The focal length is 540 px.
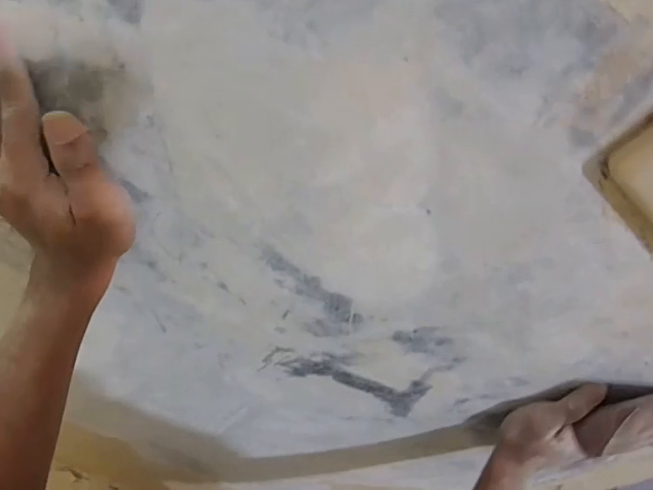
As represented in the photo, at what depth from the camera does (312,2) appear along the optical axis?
18.2cm

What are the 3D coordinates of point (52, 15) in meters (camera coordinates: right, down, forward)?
(-0.109, -0.101, 0.193)

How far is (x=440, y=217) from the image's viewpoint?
0.856ft

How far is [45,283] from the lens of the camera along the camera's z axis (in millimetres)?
270

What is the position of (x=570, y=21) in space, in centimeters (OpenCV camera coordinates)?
(9.1, -7.9, 16.8)

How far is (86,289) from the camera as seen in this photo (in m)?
0.28

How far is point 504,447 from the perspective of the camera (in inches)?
15.84

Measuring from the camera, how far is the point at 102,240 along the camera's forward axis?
0.26m

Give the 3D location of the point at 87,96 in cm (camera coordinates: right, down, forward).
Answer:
(-10.7, -7.2, 22.8)

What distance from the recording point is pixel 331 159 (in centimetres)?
24.3

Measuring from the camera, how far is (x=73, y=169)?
22.4 cm

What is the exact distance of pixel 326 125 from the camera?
0.23m
